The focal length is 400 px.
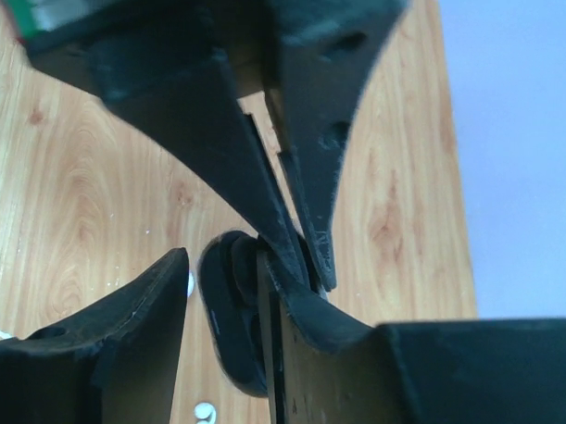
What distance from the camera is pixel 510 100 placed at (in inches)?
23.17

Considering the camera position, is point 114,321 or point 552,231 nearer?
point 114,321

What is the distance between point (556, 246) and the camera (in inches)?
20.32

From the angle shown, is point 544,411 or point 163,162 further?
point 163,162

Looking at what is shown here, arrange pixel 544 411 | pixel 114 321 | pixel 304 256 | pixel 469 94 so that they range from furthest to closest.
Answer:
pixel 469 94 > pixel 304 256 > pixel 114 321 > pixel 544 411

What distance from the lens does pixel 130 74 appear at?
0.059 metres

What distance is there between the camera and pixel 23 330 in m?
0.335

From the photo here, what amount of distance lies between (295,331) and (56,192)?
378mm

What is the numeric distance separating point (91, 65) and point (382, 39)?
4.8 centimetres

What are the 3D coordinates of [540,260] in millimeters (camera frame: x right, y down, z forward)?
(319, 61, 530)

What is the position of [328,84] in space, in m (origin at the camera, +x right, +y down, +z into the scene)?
(0.008, -0.025, 0.078)

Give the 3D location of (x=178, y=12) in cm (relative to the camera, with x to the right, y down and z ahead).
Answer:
(-1.6, -3.0, 5.9)

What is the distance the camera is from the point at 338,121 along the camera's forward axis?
3.71 inches

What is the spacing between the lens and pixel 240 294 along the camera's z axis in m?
0.151

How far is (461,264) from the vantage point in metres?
0.603

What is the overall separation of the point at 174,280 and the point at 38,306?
30.1cm

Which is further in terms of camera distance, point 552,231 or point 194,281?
point 552,231

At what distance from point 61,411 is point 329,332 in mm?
45

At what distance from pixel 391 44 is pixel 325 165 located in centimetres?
61.7

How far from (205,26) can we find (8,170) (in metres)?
0.392

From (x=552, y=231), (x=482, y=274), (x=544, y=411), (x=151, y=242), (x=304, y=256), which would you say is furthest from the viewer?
(x=482, y=274)

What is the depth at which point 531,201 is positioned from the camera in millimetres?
547

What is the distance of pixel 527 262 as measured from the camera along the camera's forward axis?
1.781 feet
